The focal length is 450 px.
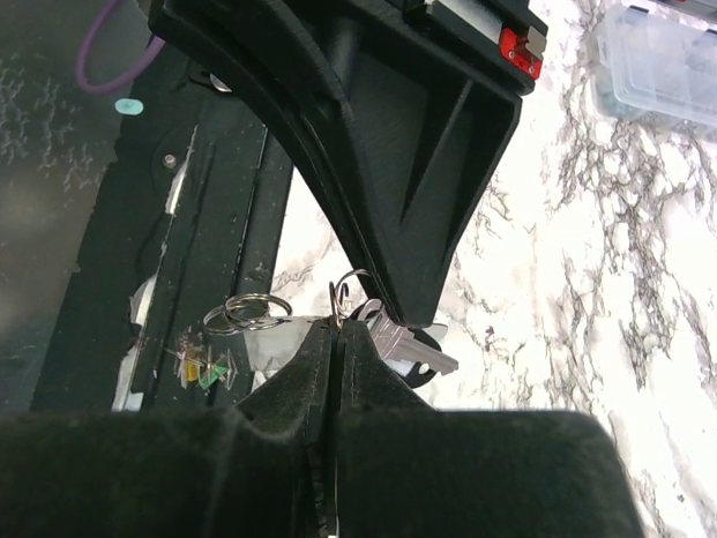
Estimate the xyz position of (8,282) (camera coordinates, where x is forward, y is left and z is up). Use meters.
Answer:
(0.344, 0.267, -0.010)

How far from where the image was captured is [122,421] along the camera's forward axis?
0.108 feet

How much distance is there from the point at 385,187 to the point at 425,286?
3.7 cm

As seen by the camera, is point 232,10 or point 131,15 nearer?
point 232,10

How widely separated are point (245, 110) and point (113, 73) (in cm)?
12.0

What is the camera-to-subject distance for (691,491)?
428 mm

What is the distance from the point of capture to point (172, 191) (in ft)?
1.296

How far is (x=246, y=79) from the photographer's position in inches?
4.93

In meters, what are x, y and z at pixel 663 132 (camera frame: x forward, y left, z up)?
(0.560, -0.384, 0.172)

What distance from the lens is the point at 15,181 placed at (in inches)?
14.42

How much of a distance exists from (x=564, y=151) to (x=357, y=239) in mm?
454

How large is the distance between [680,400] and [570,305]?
0.493 ft

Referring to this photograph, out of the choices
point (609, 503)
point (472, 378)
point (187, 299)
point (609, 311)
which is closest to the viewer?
point (609, 503)

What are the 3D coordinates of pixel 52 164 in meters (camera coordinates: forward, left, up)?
(0.377, 0.256, 0.087)

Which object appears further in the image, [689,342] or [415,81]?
[689,342]

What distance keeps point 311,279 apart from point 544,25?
0.302 meters

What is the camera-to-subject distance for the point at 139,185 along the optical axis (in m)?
0.390

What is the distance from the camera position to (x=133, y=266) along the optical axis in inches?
14.59

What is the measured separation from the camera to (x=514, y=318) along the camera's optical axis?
0.437 metres

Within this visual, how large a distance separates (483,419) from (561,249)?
1.599ft

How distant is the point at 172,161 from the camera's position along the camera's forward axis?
40.3 cm

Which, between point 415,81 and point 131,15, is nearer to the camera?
point 415,81

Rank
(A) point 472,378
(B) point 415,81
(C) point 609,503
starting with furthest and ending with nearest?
(A) point 472,378 → (B) point 415,81 → (C) point 609,503
